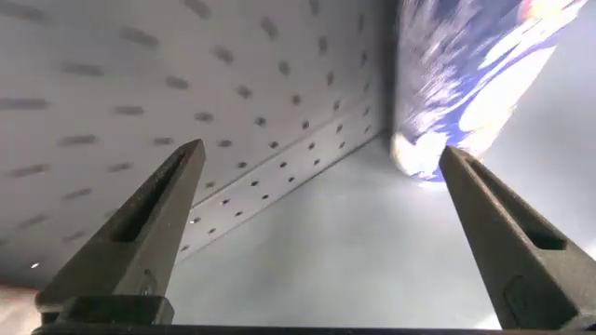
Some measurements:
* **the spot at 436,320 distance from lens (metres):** 0.186
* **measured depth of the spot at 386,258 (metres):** 0.210
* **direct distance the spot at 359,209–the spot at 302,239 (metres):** 0.049
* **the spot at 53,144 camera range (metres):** 0.128
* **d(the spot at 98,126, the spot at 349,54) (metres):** 0.134
